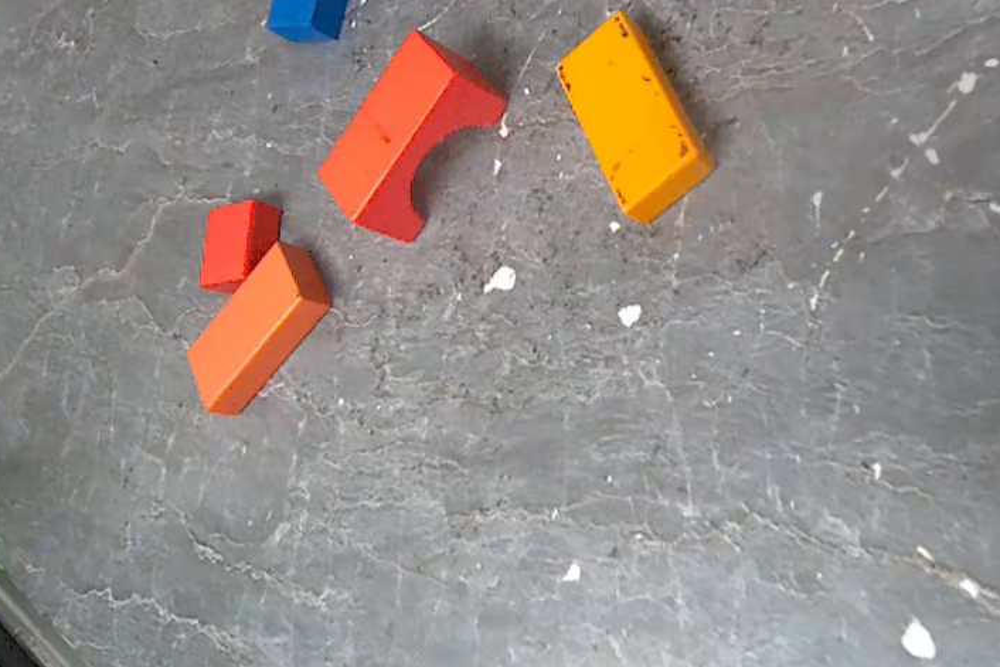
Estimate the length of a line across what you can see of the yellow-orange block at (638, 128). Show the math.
Physical size ≈ 6.0 cm
Edges: (590, 36), (676, 202)
Size in the image = √((676 − 590)² + (202 − 36)²) = 187 px
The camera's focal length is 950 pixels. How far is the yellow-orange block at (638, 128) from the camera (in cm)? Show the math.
Depth = focal length × physical size ÷ size in the image = 950 × 6.0 ÷ 187 = 30.5 cm
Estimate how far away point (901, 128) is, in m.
0.257
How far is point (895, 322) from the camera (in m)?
0.244
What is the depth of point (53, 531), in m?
0.417
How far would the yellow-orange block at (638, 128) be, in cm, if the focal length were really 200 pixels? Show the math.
Depth = focal length × physical size ÷ size in the image = 200 × 6.0 ÷ 187 = 6.4 cm
